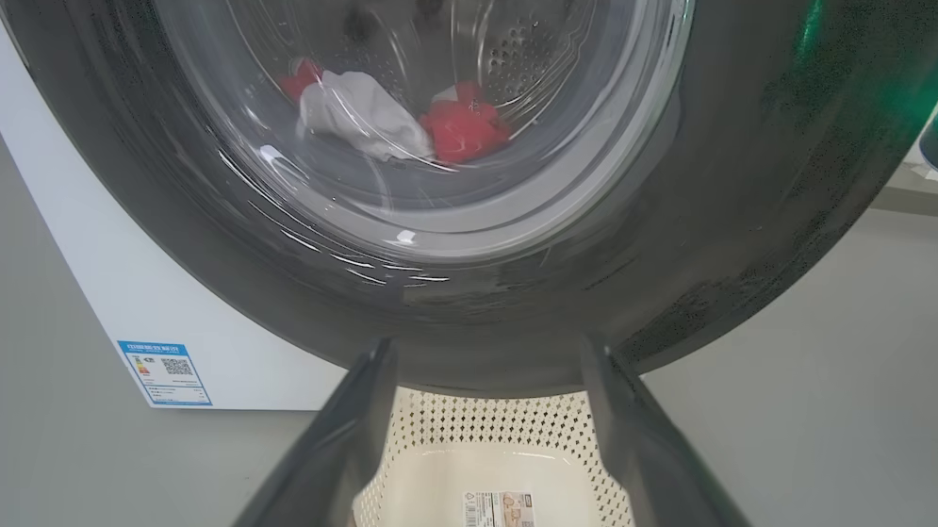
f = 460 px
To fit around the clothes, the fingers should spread 2.6 in.
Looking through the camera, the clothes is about 16.9 in away.
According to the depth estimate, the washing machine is 16.2 in from the camera.
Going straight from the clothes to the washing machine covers 14.0 in.
